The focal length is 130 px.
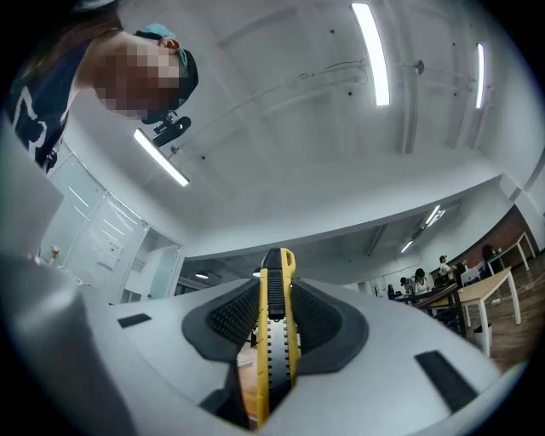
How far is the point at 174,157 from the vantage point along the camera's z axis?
2.403 meters

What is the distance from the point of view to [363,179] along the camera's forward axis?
193.0cm

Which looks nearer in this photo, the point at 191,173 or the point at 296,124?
the point at 296,124

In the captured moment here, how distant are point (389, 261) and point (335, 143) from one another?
22.010 feet

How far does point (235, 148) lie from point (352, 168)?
2326 mm

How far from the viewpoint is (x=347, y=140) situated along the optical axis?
2.113 meters

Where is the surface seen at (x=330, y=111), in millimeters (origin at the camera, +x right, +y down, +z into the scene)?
(977, -1826, 1743)

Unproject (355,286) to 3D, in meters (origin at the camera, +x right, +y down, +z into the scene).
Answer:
(4.506, 3.851, 5.933)

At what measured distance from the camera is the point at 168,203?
272.4 cm

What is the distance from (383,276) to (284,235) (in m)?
6.821

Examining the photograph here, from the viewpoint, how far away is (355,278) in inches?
220.47

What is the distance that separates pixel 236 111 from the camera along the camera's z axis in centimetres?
182.3

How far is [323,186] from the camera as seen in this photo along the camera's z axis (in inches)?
87.76

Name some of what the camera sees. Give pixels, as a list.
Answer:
- yellow-and-black plastic utility knife (271, 358)

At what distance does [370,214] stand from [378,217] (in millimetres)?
117

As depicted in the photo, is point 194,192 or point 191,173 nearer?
point 191,173

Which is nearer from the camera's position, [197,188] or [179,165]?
[179,165]

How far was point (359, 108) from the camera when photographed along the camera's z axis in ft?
5.271
